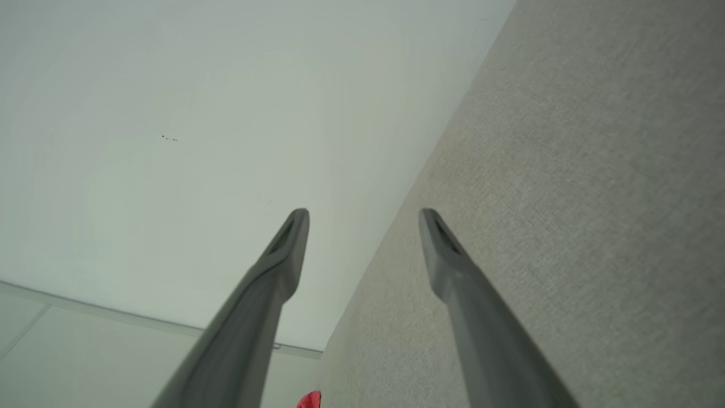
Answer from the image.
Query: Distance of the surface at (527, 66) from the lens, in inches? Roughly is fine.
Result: 10 inches or so.
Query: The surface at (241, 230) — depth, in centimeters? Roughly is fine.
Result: Roughly 79 centimeters from the viewpoint.
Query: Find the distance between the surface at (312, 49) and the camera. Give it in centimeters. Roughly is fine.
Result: Roughly 54 centimeters from the viewpoint.
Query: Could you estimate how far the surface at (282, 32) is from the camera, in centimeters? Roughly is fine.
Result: I'd estimate 52 centimeters.
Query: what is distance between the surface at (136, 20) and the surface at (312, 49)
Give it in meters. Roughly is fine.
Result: About 0.35 meters apart.
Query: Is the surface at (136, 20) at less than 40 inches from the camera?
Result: yes
